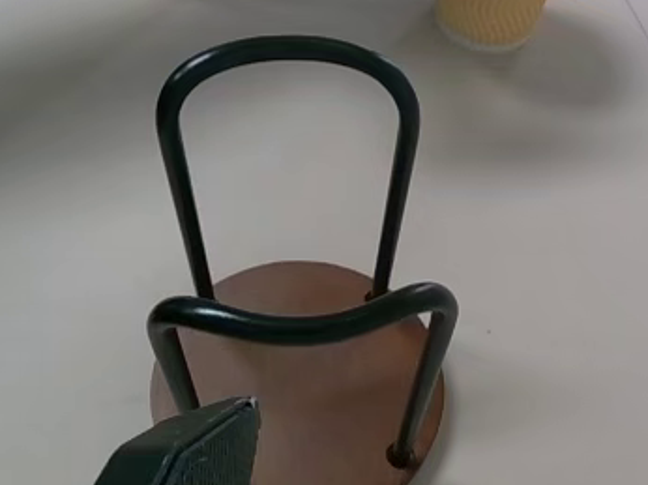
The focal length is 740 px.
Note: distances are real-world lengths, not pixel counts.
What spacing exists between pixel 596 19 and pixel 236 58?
28.8 centimetres

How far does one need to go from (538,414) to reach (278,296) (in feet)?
0.36

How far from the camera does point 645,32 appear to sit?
16.18 inches

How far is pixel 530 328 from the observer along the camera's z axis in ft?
0.96

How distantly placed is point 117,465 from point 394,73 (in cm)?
15.9

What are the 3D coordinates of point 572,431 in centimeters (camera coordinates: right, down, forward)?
(9.4, 7.1, 26.6)

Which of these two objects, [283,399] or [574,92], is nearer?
[283,399]

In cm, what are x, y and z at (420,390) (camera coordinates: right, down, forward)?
(2.8, 4.2, 20.8)

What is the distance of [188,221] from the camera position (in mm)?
228

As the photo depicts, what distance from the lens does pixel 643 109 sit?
37.6cm

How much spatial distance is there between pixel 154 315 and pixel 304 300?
0.415ft

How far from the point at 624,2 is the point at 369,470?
0.32 metres

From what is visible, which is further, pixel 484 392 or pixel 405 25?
pixel 405 25

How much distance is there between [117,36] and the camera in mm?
371

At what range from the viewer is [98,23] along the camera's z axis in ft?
1.23

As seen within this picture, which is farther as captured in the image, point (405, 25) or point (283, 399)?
point (405, 25)

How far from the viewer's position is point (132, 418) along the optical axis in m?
0.26

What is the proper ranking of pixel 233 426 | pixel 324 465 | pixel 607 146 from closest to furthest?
1. pixel 233 426
2. pixel 324 465
3. pixel 607 146

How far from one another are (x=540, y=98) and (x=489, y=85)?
0.03 meters

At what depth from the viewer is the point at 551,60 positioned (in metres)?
0.39

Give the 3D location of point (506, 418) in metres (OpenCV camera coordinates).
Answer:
(0.068, 0.066, 0.267)

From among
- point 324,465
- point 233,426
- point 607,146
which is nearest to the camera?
point 233,426

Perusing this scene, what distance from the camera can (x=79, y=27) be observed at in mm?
372
